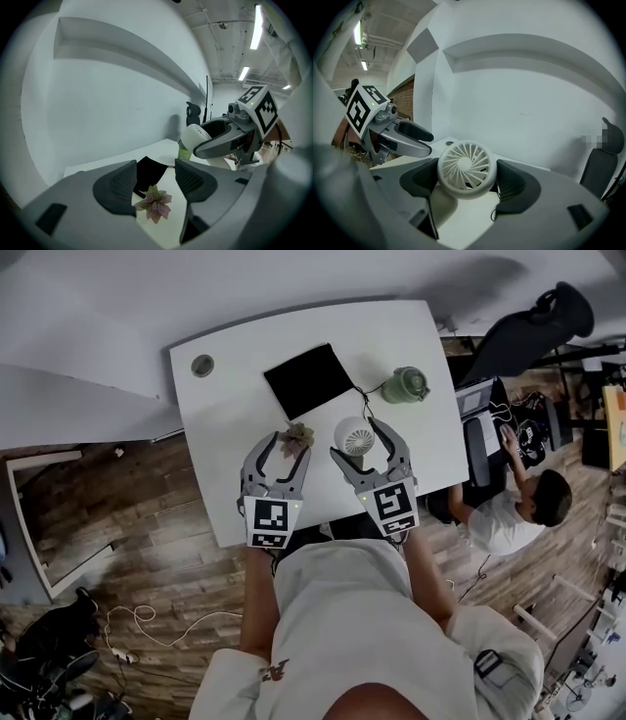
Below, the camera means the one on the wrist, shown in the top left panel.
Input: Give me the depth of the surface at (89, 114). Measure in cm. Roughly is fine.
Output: 33 centimeters
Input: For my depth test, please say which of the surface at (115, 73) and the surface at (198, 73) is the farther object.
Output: the surface at (198, 73)
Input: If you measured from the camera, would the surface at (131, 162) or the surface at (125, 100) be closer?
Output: the surface at (131, 162)
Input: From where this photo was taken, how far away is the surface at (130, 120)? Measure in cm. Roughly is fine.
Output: 52 centimeters
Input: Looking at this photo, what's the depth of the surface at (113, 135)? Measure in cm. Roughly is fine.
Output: 45 centimeters
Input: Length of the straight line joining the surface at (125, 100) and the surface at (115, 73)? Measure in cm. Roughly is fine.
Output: 19 centimeters
